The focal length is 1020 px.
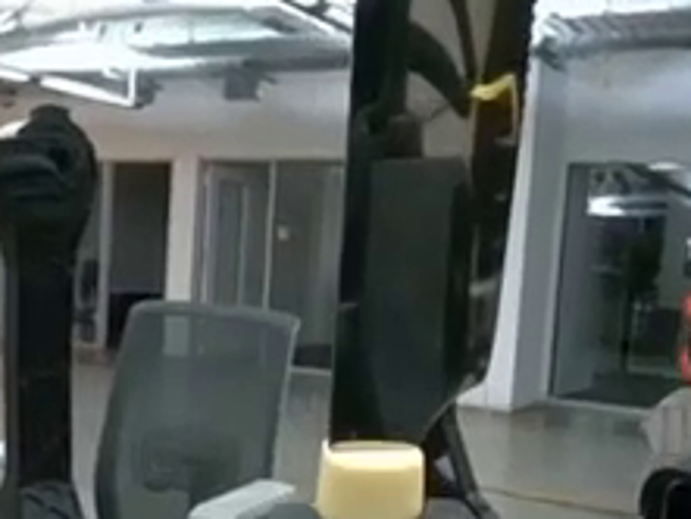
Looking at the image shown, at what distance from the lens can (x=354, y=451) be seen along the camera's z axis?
0.331 feet

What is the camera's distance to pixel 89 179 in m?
0.582

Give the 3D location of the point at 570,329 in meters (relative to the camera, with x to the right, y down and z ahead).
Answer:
(1.143, 0.374, 5.305)

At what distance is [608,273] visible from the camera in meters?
5.284

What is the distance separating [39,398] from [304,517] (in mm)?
534

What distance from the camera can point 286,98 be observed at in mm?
5326

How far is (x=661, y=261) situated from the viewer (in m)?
5.224

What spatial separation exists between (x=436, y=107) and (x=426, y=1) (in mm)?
10

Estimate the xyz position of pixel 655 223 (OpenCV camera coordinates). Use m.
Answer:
(1.527, -0.162, 5.235)

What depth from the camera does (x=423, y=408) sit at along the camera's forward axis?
104mm

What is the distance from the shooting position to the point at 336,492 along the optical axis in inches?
3.85

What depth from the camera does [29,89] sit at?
5.492 meters

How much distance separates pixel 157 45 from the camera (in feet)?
17.713

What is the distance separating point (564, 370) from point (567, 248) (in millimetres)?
624

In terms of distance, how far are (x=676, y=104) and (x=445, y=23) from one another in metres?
5.372

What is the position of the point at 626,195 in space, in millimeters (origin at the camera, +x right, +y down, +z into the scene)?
(1396, -304, 5276)
